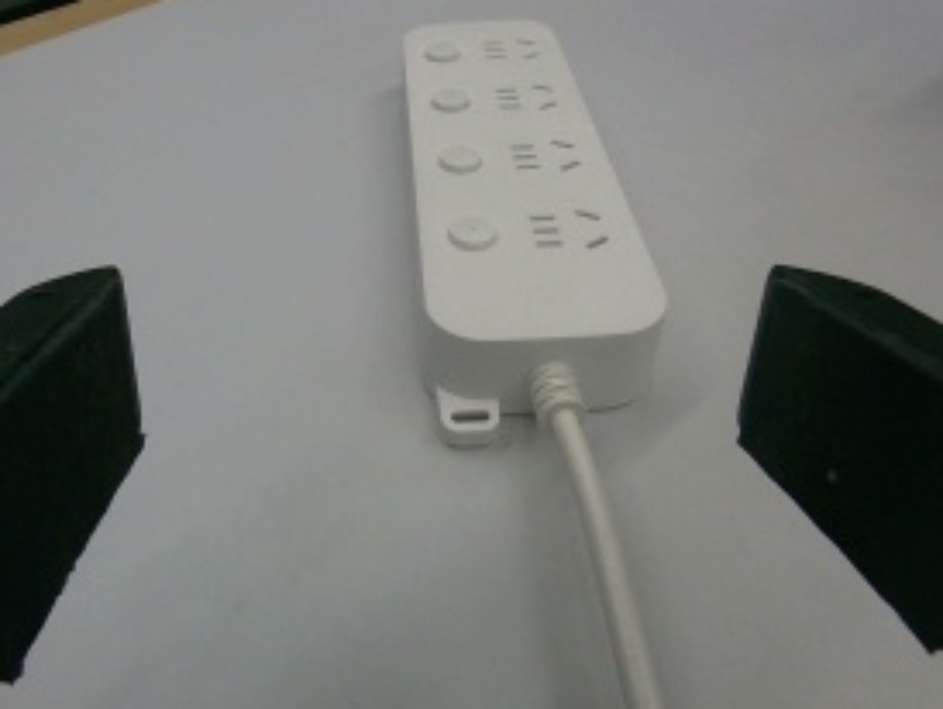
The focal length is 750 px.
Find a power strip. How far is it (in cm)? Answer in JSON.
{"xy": [542, 287], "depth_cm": 21.4}
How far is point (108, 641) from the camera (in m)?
0.178
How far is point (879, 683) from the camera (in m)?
0.161
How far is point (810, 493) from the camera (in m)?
0.089
